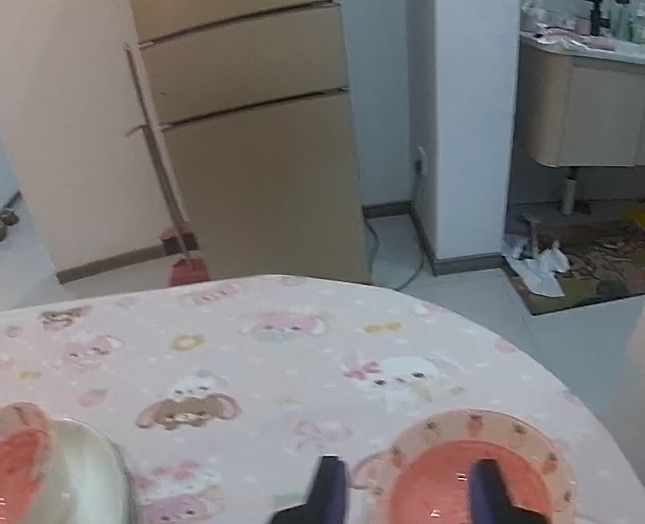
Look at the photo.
<question>What distance separates the table at pixel (251,360) from the camera, in centimetres?</question>
<answer>43</answer>
<question>What distance separates pixel (358,287) from the camera, in centimetres?</question>
<answer>50</answer>
<question>What distance separates pixel (60,155) from the camera, in centimetres?</question>
<answer>171</answer>
<question>What distance separates pixel (199,372) from the camera, in centimetres?</question>
<answer>43</answer>
<question>What distance separates pixel (518,337) from the camera, in centimetres?</question>
<answer>135</answer>
